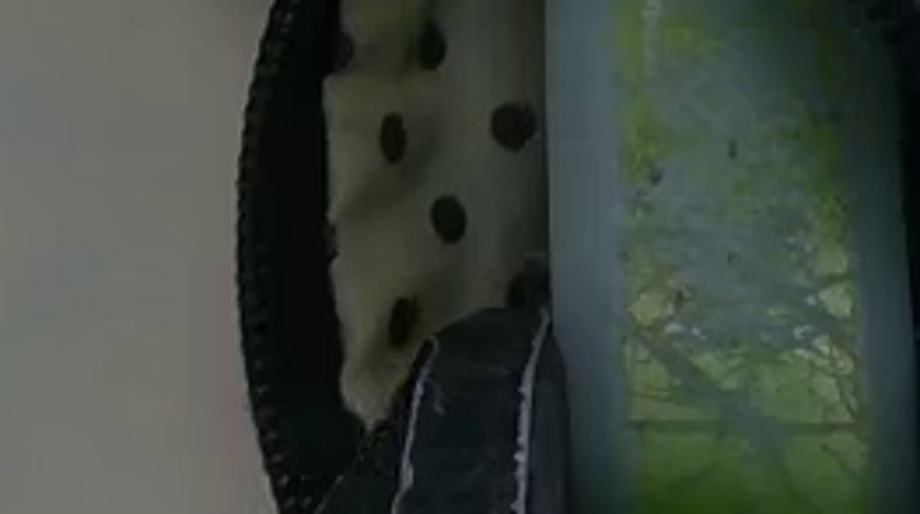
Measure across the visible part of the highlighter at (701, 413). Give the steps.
Actual size ≈ 2.1 cm
Edge pixels: (571, 418), (914, 405)
Size in pixels = sqrt((914 - 571)^2 + (418 - 405)^2) = 343 px
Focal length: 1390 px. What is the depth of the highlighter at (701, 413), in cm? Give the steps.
Depth = focal length * actual size / size in pixels = 1390 * 2.1 / 343 = 8.5 cm
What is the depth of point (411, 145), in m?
0.099
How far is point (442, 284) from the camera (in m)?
0.097
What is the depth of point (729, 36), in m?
0.091
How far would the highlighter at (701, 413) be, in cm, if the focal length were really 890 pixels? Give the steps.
Depth = focal length * actual size / size in pixels = 890 * 2.1 / 343 = 5.4 cm
